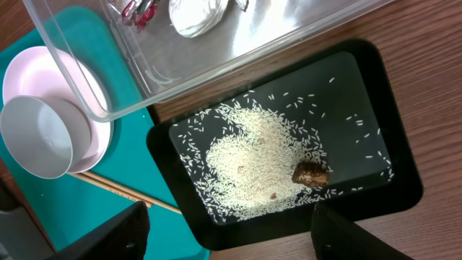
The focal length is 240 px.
TCP lateral offset to the black tray seen at 393,130: 17.0 cm to the right
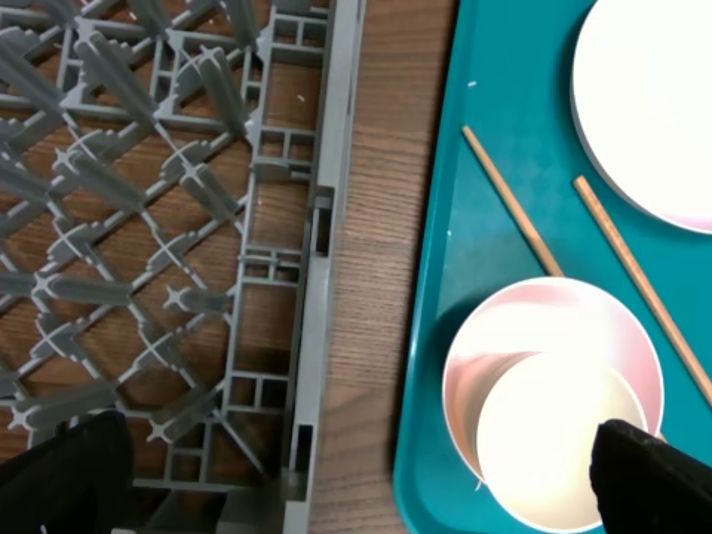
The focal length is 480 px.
TCP lateral offset to the white cup seen at 552,444: 8.4 cm to the right
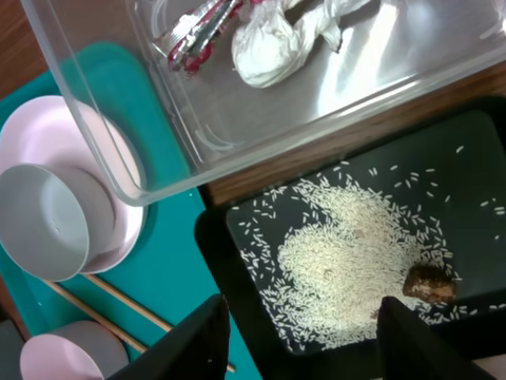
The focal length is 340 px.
TCP lateral offset to the red wrapper seen at 200,33: 7.1 cm to the left
